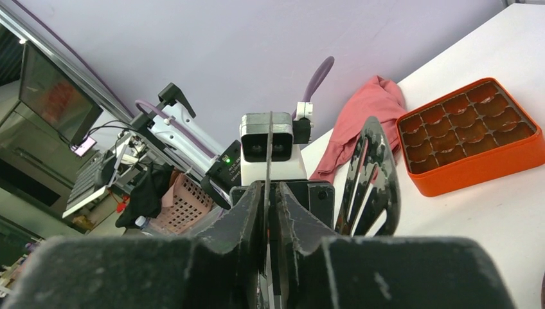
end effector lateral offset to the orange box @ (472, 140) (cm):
right: 32.9
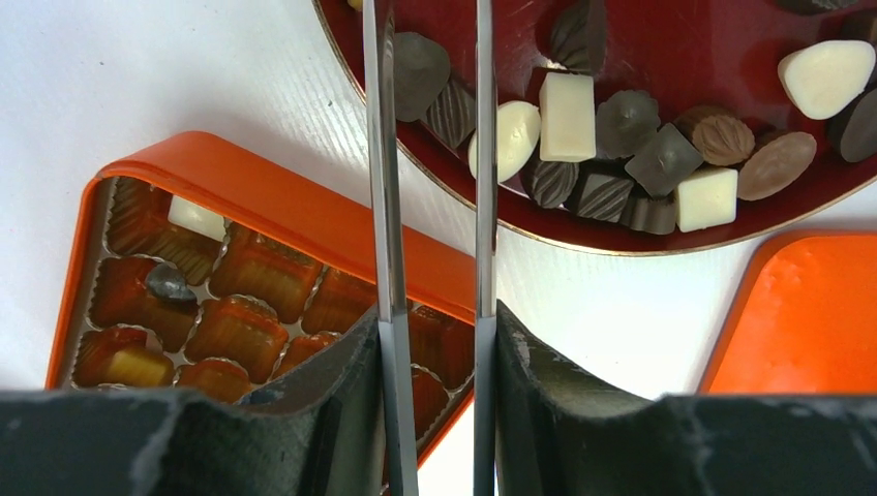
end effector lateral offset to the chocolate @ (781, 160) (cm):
right: 15.6
